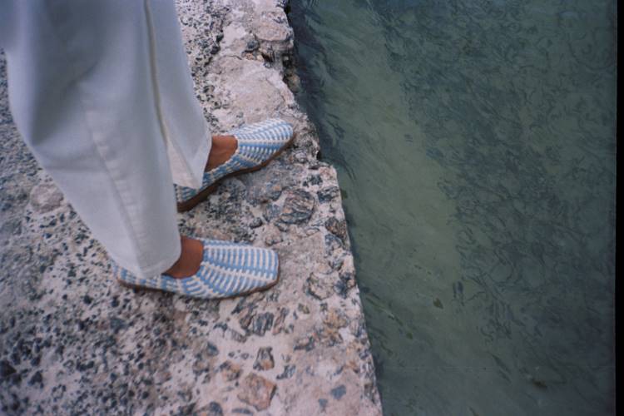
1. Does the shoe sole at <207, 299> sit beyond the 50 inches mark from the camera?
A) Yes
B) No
B) No
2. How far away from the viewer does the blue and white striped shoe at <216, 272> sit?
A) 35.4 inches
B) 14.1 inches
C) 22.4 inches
A) 35.4 inches
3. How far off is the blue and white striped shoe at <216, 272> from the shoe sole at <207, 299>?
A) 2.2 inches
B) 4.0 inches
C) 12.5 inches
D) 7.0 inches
A) 2.2 inches
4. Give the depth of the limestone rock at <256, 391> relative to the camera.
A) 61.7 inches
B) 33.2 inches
B) 33.2 inches
